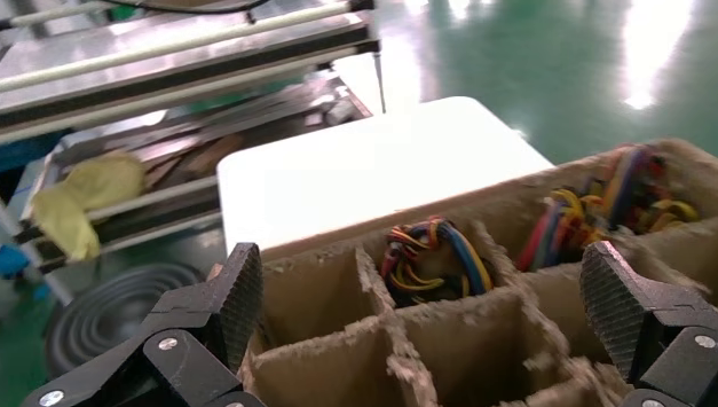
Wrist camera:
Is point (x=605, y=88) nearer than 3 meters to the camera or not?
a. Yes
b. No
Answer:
a
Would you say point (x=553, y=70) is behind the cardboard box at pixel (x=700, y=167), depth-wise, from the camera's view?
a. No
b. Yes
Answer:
b
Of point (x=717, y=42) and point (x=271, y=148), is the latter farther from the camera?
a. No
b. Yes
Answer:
a
